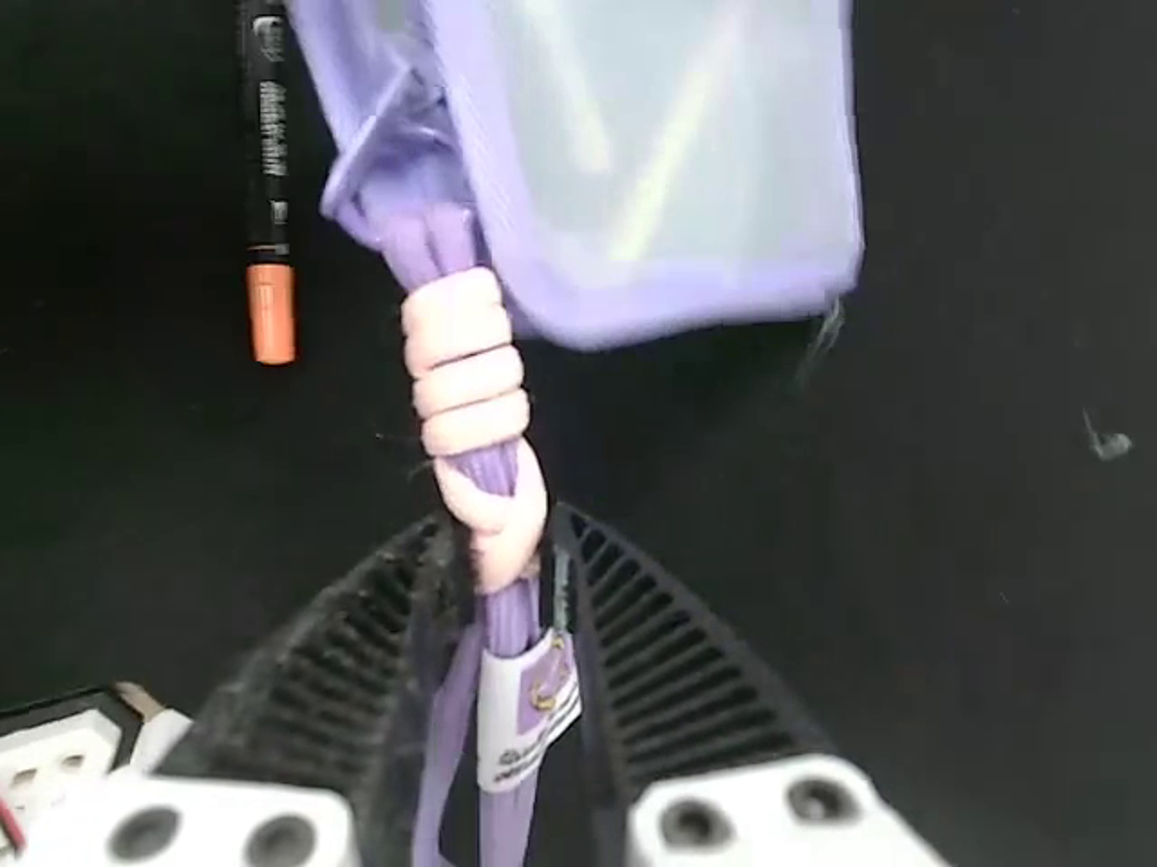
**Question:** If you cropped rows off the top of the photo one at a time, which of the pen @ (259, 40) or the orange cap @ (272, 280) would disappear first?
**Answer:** The pen

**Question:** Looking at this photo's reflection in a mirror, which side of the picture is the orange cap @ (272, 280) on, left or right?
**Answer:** Right

